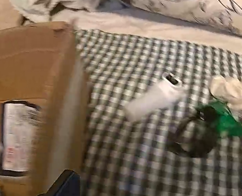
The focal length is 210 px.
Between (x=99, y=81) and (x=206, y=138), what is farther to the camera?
(x=99, y=81)

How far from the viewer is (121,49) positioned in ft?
1.495

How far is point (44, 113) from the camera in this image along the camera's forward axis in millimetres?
172

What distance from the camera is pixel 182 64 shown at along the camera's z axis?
40.2 cm

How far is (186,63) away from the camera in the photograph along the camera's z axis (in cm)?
40.2

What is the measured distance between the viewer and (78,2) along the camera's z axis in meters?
0.592

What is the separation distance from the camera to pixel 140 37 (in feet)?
1.556

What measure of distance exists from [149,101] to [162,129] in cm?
4.8

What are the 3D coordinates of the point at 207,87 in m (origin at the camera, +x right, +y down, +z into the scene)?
(0.154, -0.020, 0.356)

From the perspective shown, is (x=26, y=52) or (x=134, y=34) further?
(x=134, y=34)

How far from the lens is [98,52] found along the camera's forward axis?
45.3 cm

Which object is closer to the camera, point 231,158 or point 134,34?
point 231,158

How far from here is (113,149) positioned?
293 millimetres

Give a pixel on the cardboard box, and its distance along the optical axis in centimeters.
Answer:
[13, 70], 32.9 centimeters

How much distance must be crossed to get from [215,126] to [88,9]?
1.679ft

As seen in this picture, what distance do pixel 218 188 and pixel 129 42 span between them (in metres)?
0.352

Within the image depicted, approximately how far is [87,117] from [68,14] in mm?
423

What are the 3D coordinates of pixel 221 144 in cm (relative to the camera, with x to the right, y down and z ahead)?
(14.6, 6.9, 28.1)
